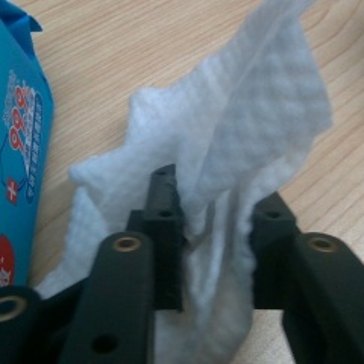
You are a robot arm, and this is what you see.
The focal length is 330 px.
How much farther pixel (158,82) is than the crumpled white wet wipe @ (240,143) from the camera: 0.061 m.
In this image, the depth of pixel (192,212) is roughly 0.085 m.
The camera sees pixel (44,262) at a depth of 0.103 m.
